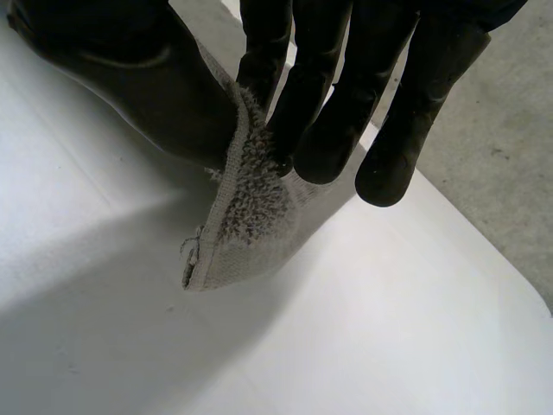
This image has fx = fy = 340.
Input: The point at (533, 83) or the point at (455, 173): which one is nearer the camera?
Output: The point at (533, 83).
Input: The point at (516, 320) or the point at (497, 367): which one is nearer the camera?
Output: The point at (497, 367).
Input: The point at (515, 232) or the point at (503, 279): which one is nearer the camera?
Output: The point at (503, 279).
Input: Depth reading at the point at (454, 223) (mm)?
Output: About 517 mm.
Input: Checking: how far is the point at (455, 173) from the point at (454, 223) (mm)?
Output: About 114 mm.
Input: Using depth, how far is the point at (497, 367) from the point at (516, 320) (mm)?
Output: About 144 mm.
